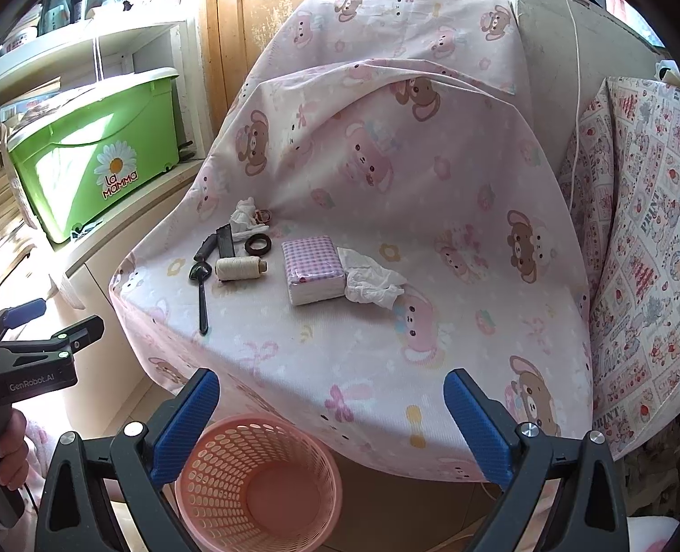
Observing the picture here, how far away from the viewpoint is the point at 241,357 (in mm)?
210

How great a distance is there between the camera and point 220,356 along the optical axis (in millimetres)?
213

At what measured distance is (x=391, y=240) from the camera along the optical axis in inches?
13.15

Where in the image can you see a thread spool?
(238, 269)

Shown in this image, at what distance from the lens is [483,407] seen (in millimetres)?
76

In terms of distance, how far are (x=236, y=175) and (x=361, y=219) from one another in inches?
7.71

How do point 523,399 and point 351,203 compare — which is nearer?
point 523,399

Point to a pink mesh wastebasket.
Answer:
[261, 488]

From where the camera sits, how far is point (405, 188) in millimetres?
299

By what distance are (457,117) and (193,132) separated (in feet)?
2.099

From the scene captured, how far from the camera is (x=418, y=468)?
19.6 centimetres

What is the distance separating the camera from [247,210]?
35.4 cm

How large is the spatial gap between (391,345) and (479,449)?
0.496 ft

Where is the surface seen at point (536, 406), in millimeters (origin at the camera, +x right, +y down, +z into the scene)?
(162, 103, 164)

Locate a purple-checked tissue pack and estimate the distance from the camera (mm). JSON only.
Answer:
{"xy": [315, 270], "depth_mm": 248}

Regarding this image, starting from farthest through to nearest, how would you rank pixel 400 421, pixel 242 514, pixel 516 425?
pixel 242 514 → pixel 400 421 → pixel 516 425

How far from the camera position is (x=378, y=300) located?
23.8cm

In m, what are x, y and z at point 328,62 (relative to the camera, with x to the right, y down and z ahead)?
(-0.017, -0.394, 0.395)

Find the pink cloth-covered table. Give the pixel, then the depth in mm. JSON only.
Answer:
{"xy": [377, 348], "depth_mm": 218}

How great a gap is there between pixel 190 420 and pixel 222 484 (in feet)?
1.538

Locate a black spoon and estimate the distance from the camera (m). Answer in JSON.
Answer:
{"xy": [202, 299], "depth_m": 0.259}

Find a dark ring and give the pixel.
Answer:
(257, 245)

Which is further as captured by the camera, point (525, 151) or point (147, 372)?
point (147, 372)
